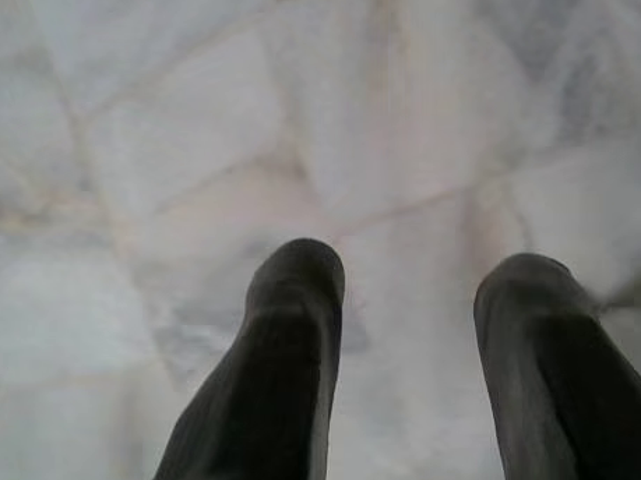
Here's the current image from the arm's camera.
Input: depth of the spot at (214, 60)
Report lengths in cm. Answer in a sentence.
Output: In camera coordinates, the spot at (214, 60) has a depth of 69.5 cm.
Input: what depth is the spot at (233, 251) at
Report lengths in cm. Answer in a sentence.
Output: Looking through the camera, the spot at (233, 251) is about 68.9 cm away.
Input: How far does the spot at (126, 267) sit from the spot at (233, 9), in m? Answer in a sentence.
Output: The direct distance between the spot at (233, 9) and the spot at (126, 267) works out to 0.339 m.
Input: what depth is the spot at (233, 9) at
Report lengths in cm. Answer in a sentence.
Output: From the lens, the spot at (233, 9) is about 68.8 cm away.
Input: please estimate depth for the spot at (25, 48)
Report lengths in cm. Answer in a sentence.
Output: Along the camera's viewing axis, the spot at (25, 48) is 76.9 cm out.
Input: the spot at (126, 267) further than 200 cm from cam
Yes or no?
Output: No.
